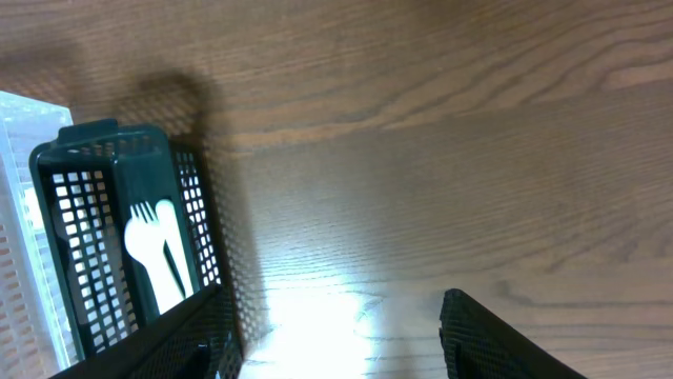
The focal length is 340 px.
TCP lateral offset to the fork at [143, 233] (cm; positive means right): -21
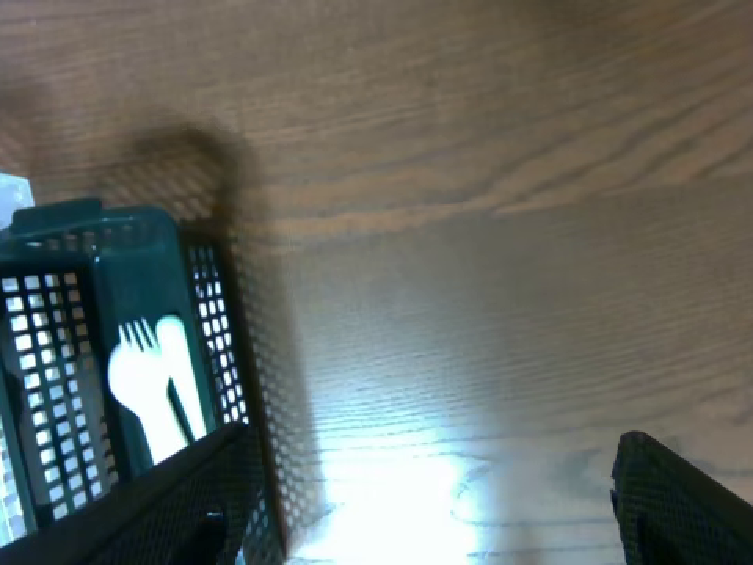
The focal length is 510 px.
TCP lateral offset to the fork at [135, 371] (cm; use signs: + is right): -22
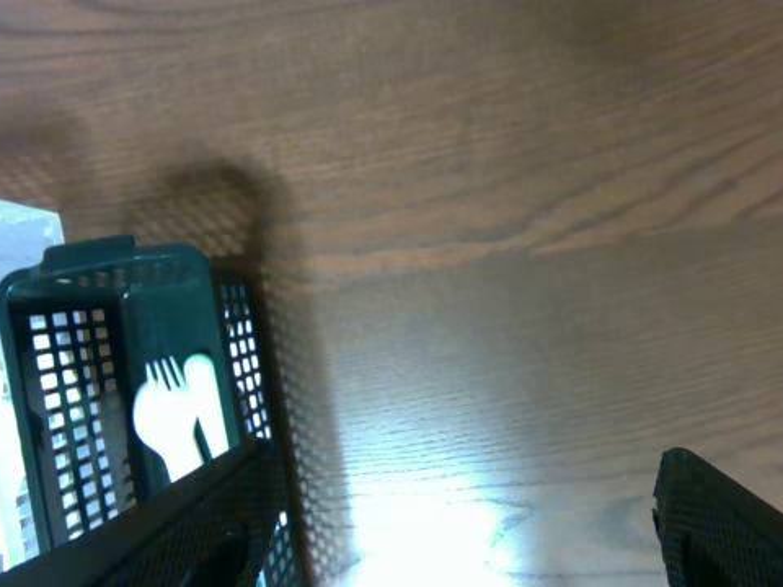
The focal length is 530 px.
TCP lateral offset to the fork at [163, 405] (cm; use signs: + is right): -22
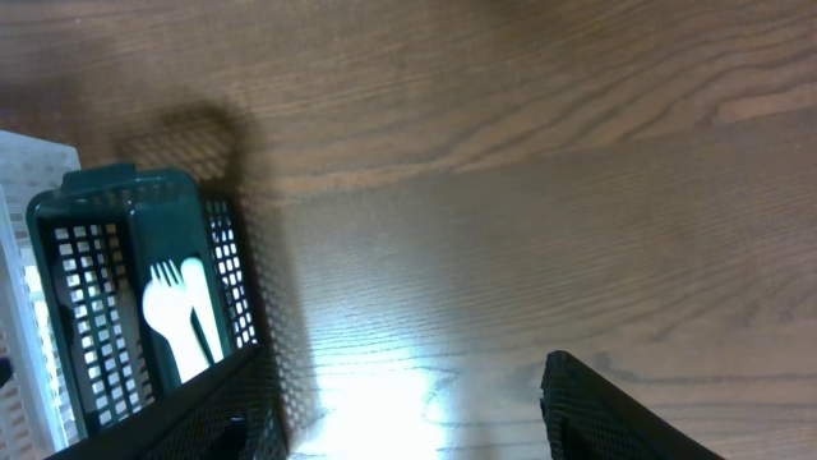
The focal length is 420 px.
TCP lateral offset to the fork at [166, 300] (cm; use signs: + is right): -22
